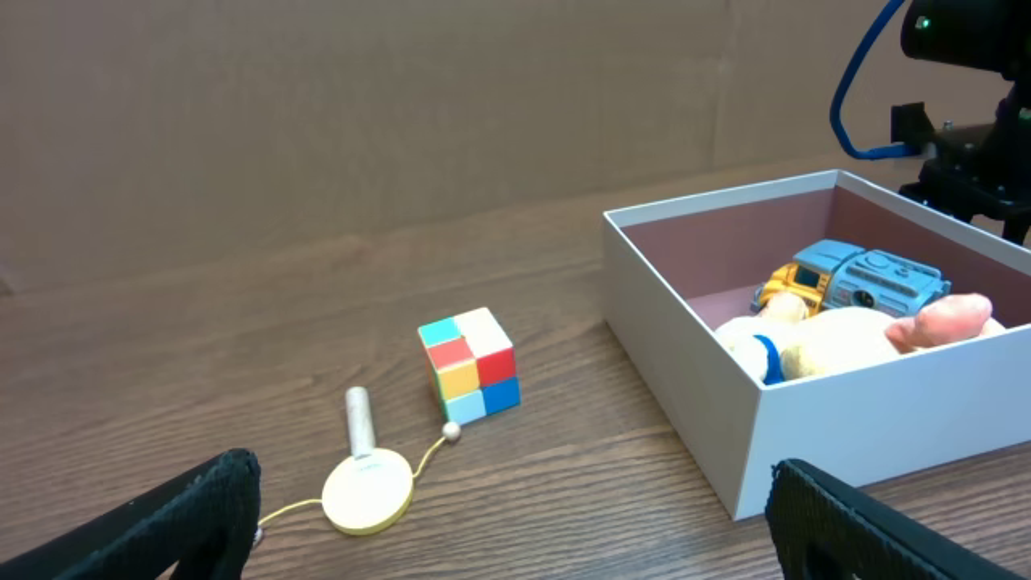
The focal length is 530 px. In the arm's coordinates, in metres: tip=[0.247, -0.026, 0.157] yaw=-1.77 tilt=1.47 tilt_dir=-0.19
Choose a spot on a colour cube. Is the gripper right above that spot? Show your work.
Colour cube: at (467, 345)
Spot straight below the gripper: below the picture
Offset right in the picture ≈ -0.040 m
Offset up in the picture ≈ 0.195 m
Picture right, in the arm's axes = (cos(yaw), sin(yaw)) = (cos(-1.77), sin(-1.77)) = (-0.198, -0.980)
Picture up, in the arm's axes = (-sin(yaw), cos(yaw)) = (0.980, -0.198)
Move = offset right · picture right + offset up · picture up = -0.040 · (-0.198, -0.980) + 0.195 · (0.980, -0.198) = (0.199, 0.001) m
Target = tip + move = (0.247, -0.026) + (0.199, 0.001) = (0.446, -0.025) m
Length of the move = √(0.199² + 0.001²) = 0.199 m
Lined up (within 0.02 m)? 0.199 ≥ 0.02, so no
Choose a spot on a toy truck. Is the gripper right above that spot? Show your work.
Toy truck: at (840, 274)
Spot straight below the gripper: below the picture
Offset right in the picture ≈ 0.193 m
Offset up in the picture ≈ 0.217 m
Picture right, in the arm's axes = (cos(yaw), sin(yaw)) = (cos(-1.77), sin(-1.77)) = (-0.198, -0.980)
Picture up, in the arm's axes = (-sin(yaw), cos(yaw)) = (0.980, -0.198)
Move = offset right · picture right + offset up · picture up = 0.193 · (-0.198, -0.980) + 0.217 · (0.980, -0.198) = (0.174, -0.232) m
Target = tip + move = (0.247, -0.026) + (0.174, -0.232) = (0.421, -0.258) m
Length of the move = √(0.174² + (-0.232)²) = 0.290 m
Lined up (within 0.02 m)? 0.290 ≥ 0.02, so no
